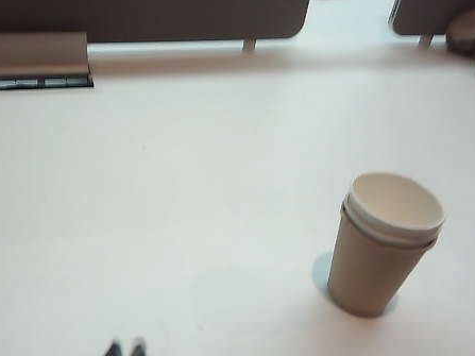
Q1. Quick one: depth of the cup at pixel (x=379, y=238)?
A1. ~0.374 metres.

